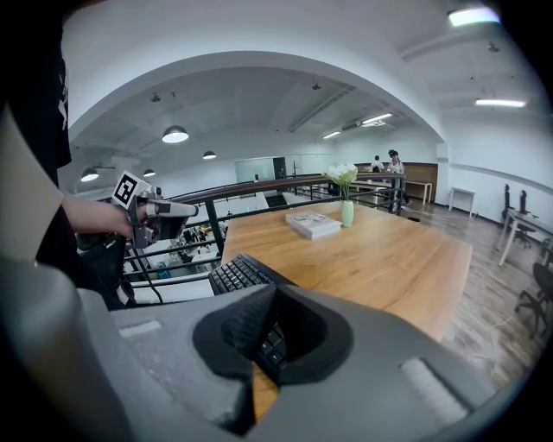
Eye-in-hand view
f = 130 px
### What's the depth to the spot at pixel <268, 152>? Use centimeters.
550.2

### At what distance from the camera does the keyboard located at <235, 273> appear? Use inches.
13.6

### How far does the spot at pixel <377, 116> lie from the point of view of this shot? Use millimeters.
3105

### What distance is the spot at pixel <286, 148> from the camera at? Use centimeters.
562.6

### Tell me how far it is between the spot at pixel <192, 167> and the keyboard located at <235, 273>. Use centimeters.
612.7

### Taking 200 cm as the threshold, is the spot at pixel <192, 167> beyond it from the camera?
Yes

